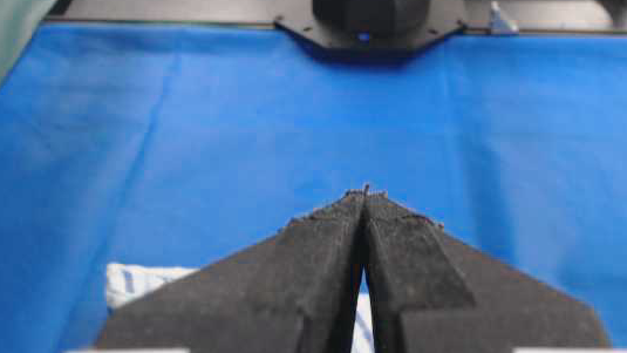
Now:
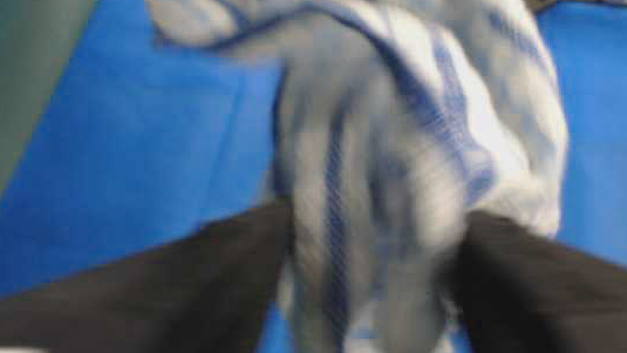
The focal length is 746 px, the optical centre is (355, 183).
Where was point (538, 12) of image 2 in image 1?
[432, 43]
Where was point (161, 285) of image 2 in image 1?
on the gripper
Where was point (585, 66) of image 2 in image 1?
[481, 80]
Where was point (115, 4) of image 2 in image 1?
[31, 72]
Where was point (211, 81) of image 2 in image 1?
[125, 119]
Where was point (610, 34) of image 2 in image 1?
[500, 57]
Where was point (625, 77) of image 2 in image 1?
[519, 85]
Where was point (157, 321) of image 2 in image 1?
on the gripper
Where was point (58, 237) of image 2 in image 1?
out of view
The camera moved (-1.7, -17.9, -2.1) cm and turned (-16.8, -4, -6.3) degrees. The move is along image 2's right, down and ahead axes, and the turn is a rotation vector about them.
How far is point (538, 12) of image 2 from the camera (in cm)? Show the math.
Same point in image 1: (432, 43)
Lens distortion: small
Corrected for the turn = (432, 43) rotated by (16.8, 4, 6.3) degrees = (526, -193)
Parallax in y = -193 - 12 = -205 px
Pixels from centre = -193 - 183 = -376 px
Depth = (focal length × move down - pixels from centre × move ahead) / parallax = (746 × (-17.9) - (-376) × (-2.1)) / (-205) = (-13353.4 - 789.6) / (-205) = -14143 / (-205) = 69.0 cm
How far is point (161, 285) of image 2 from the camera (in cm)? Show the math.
Same point in image 1: it moves with the camera, so can't triangulate
Estimated depth ≈ 11.3 cm
